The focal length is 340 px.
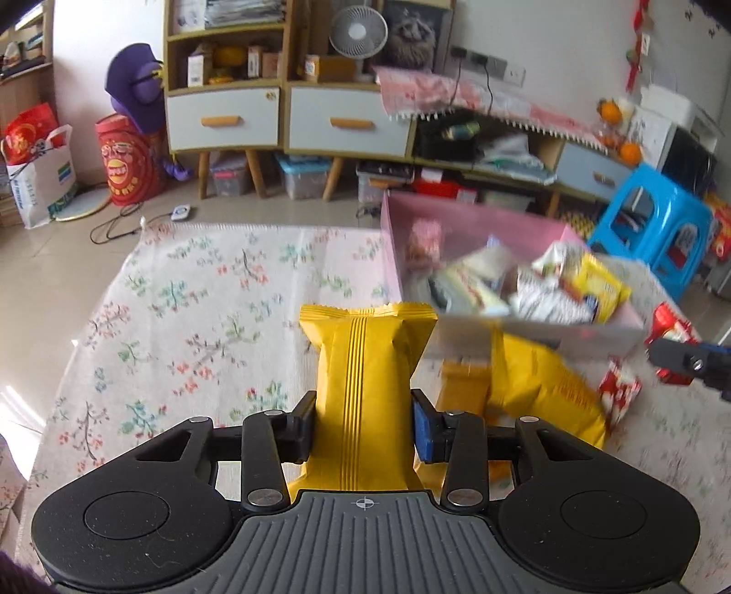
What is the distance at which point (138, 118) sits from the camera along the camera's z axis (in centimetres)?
78.2

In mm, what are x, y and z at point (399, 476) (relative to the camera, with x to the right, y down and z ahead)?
(11, 55, 108)

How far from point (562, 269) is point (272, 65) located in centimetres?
103.0

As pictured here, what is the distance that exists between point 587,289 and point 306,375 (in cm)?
27.1

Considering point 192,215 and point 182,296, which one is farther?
point 192,215

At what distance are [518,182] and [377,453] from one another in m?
1.173

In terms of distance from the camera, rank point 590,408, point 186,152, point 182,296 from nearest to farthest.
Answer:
point 590,408 < point 182,296 < point 186,152

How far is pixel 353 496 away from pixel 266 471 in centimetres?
2.1

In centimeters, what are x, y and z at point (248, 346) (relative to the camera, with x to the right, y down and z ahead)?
(-9.0, 2.3, 25.0)

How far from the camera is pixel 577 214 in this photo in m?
1.261

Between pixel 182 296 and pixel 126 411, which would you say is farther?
pixel 182 296

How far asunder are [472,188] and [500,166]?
0.130 metres

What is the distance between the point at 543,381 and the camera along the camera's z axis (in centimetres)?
18.1

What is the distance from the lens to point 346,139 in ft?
3.017

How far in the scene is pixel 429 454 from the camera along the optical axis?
9.5 cm

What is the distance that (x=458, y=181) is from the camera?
104.9 cm

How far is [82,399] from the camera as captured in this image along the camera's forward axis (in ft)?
0.613

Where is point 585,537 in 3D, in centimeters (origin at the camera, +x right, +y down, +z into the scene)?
(3.9, 4.0, 4.2)

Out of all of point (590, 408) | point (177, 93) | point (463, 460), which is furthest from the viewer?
point (177, 93)

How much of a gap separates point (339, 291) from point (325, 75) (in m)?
0.814

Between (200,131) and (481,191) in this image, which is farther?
(481,191)

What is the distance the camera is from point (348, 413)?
118 millimetres

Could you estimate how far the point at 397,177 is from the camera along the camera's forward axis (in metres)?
1.018
